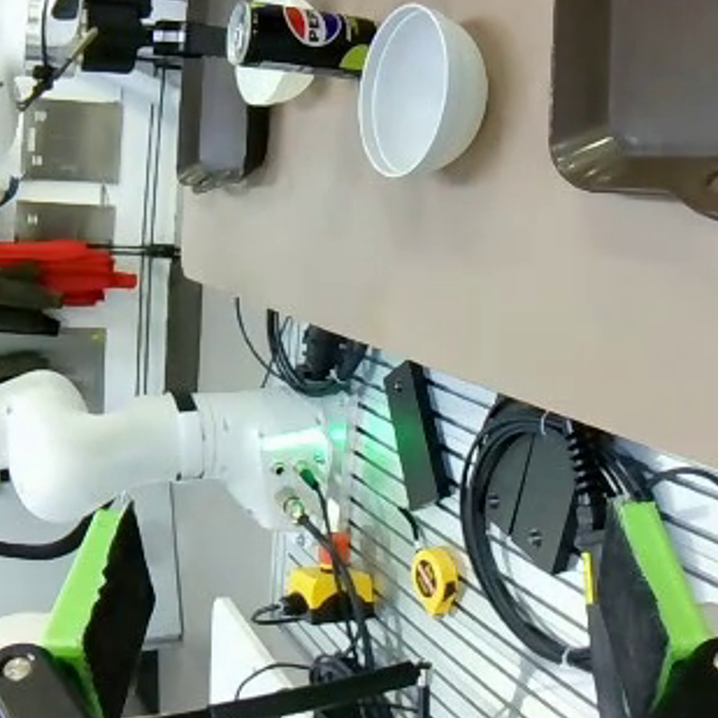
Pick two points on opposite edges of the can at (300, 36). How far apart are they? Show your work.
Real size ≈ 4.9 cm
Edge pixels: (297, 69), (304, 7)
Size in the image = √((304 − 297)² + (69 − 7)²) = 62 px
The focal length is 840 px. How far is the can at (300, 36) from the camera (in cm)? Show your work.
Distance from the camera = focal length × real size / size in the image = 840 × 4.9 / 62 = 66.4 cm
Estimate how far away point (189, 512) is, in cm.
439.9
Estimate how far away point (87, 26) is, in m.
0.70
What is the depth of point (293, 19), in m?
0.62
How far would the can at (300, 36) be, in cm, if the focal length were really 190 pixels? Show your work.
Distance from the camera = focal length × real size / size in the image = 190 × 4.9 / 62 = 15.0 cm
